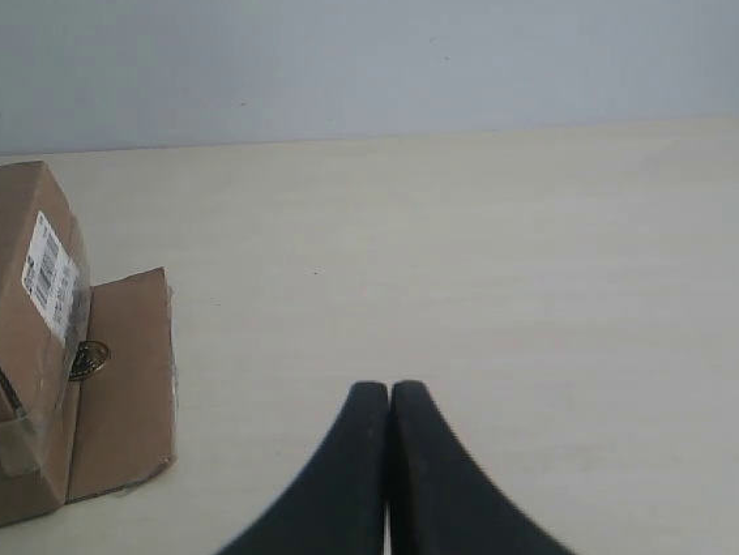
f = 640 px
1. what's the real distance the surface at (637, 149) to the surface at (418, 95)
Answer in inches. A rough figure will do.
9 inches
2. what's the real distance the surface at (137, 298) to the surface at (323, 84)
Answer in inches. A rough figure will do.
12 inches
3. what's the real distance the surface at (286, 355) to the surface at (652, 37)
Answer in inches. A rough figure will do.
19 inches
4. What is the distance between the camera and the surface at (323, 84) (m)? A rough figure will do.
0.64 metres
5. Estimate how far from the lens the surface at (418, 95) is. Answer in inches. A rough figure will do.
26 inches
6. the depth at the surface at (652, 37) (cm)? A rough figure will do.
62 centimetres
